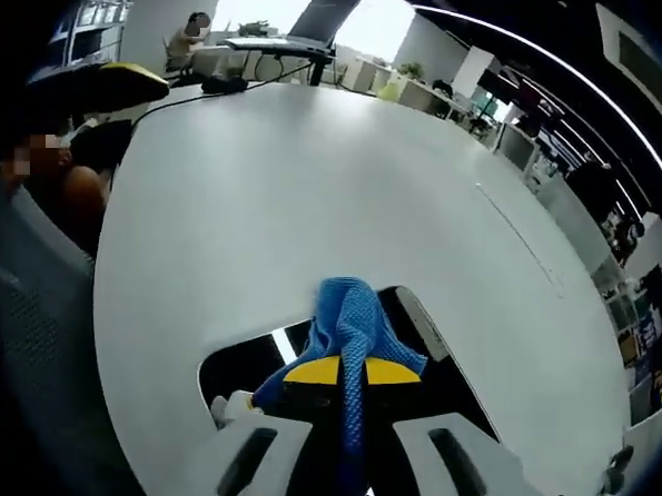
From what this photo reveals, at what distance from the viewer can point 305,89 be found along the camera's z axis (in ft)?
1.607

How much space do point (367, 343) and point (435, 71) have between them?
246.89 inches

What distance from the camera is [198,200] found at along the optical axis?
6.90 inches

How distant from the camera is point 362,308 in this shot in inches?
5.03

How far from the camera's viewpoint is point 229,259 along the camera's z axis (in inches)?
5.93

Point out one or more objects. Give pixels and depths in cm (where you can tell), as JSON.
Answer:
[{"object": "blue cloth", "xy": [348, 318], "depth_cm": 12.2}, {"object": "dark mirror", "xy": [237, 373]}, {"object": "white table", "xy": [305, 184], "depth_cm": 22.6}, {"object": "grey chair", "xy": [38, 318]}, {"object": "black cable", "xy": [208, 86]}]

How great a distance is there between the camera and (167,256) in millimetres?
137

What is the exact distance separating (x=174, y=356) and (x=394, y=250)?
18.6 centimetres

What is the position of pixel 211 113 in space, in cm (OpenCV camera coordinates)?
(-18.7, -20.8, 28.8)

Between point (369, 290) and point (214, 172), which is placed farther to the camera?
point (214, 172)

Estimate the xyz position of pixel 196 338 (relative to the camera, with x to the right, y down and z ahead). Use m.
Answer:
(-0.078, 0.051, 0.112)

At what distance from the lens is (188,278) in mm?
133

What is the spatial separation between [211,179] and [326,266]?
13.7 cm

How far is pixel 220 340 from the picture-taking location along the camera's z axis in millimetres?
115

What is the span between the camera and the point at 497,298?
20.7 centimetres

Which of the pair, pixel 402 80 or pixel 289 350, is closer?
pixel 289 350

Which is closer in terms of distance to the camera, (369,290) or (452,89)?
(369,290)

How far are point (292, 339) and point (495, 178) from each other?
67.9cm
